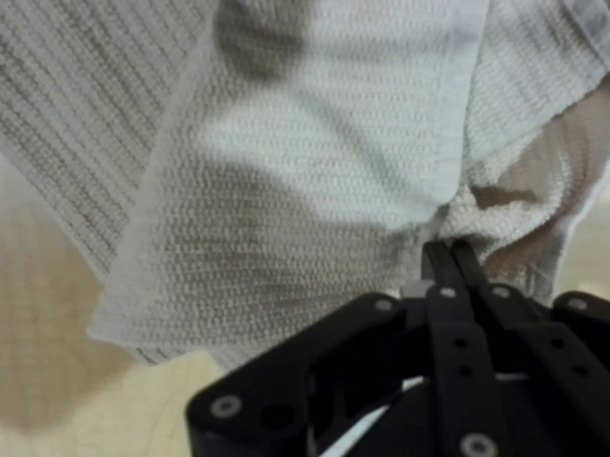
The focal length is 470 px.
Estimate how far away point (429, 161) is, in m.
0.17
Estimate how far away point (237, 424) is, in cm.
8.2
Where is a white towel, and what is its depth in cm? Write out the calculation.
Pixel: (300, 191)
Endpoints: (33, 185), (600, 185)
Size in pixels = 600 - 33 = 567 px
Physical size: about 21.0 cm
Depth = focal length * physical size / size in pixels = 470 * 21.0 / 567 = 17.4 cm
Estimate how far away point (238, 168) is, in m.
0.15
